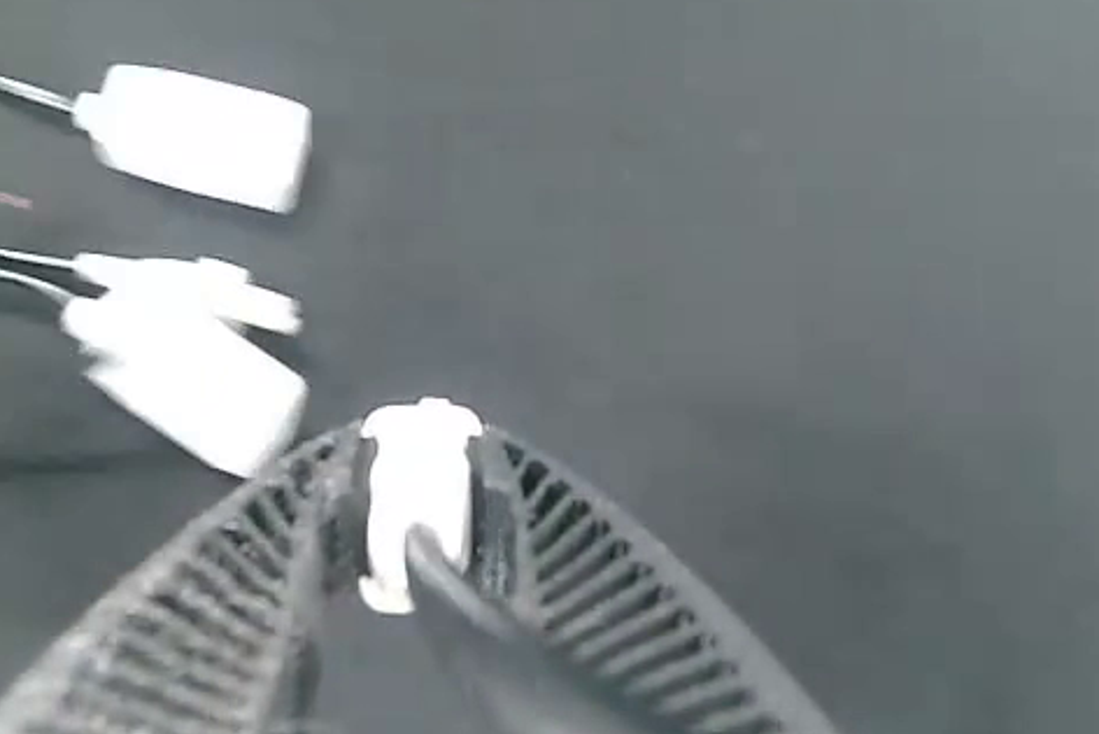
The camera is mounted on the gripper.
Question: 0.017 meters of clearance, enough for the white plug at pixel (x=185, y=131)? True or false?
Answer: False

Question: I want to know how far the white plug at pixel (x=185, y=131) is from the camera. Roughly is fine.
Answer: 0.30 meters

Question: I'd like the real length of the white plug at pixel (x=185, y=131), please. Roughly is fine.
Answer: 0.07 meters

